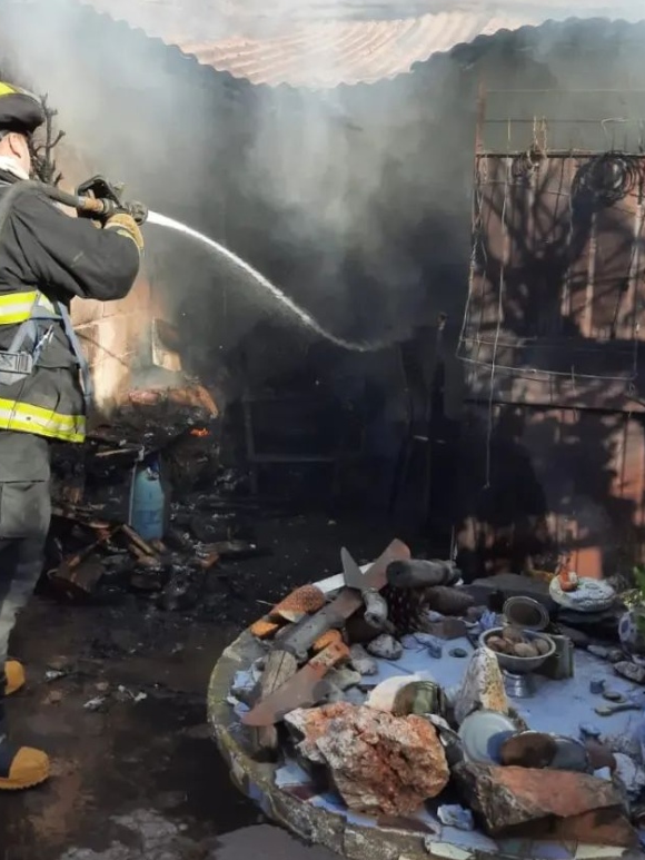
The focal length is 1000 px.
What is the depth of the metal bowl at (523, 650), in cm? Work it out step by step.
Endpoints: (481, 642), (554, 655)
Real span ≈ 26.9 cm
Apparent span = √((554 − 481)² + (655 − 642)²) = 74 px
Depth = focal length × real span / apparent span = 1000 × 26.9 / 74 = 363.5 cm
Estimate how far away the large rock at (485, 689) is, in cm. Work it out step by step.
Endpoints: (484, 645), (459, 723)
Real span ≈ 27.5 cm
Apparent span = √((484 − 459)² + (723 − 645)²) = 82 px
Depth = focal length × real span / apparent span = 1000 × 27.5 / 82 = 335.4 cm
